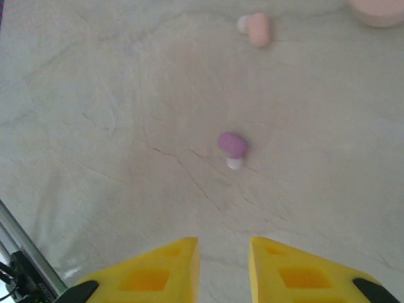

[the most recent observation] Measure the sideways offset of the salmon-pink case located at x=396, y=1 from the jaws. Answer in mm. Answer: right: 82
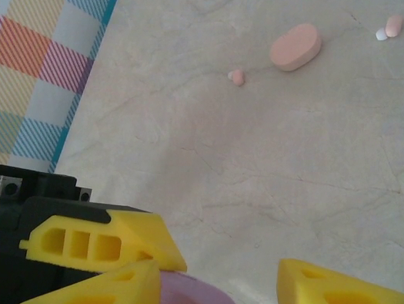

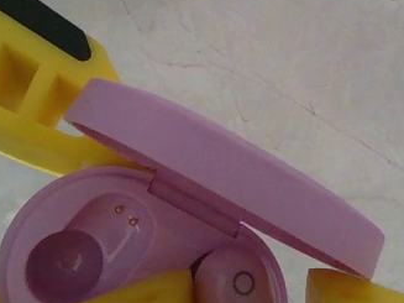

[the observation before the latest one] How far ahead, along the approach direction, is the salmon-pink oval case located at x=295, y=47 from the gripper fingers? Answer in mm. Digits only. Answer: 305
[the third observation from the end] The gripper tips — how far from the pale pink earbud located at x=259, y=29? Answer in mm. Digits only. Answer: 142
